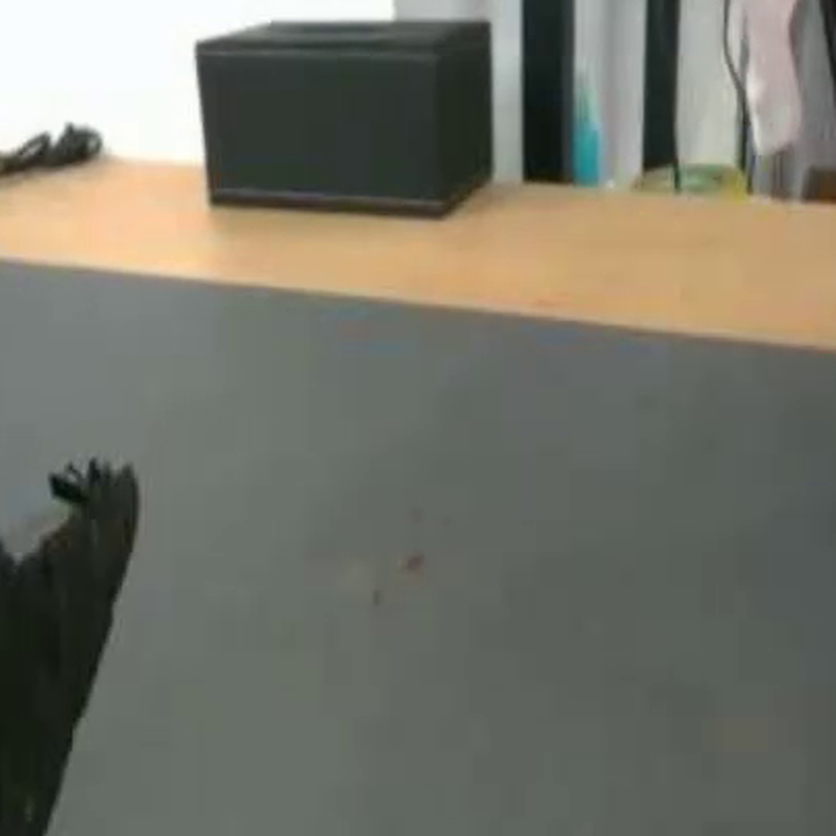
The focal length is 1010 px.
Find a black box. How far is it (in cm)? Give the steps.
Pixel: (321, 112)
Edges: (203, 117), (491, 117)
Span in the image = 491 - 203 = 288 px
True span ≈ 22.6 cm
Depth = focal length · true span / span in the image = 1010 · 22.6 / 288 = 79.3 cm
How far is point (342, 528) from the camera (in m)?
0.41
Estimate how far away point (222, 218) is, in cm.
78.6
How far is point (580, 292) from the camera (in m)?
0.62
